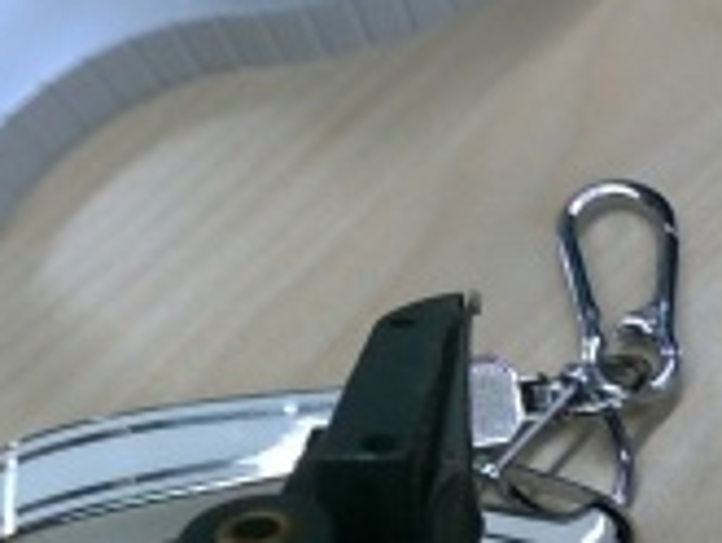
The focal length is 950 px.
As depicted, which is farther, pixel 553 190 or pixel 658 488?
pixel 553 190

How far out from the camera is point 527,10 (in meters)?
0.20

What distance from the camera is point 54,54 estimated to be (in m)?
0.22

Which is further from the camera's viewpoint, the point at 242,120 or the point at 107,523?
the point at 242,120

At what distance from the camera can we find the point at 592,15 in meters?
0.20

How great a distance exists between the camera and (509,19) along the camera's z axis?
0.20 meters

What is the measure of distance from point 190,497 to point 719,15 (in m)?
0.14

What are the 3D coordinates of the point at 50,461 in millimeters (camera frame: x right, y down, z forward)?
(-48, 31, 163)

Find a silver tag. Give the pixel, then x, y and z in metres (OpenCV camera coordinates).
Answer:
(146,470), at (-0.032, 0.031, 0.157)

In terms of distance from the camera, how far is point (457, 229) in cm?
18.0

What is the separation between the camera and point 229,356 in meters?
0.18

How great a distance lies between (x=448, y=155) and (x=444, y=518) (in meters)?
0.12

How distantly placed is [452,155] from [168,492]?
83mm

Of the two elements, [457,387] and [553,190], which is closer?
[457,387]

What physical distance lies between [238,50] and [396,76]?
0.04 meters

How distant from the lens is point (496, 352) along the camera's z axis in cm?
16.4

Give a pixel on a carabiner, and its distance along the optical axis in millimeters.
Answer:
(619,273), 162 millimeters

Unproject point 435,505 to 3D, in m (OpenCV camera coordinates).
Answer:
(0.006, 0.019, 0.078)

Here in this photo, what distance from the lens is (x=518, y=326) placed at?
6.49 inches
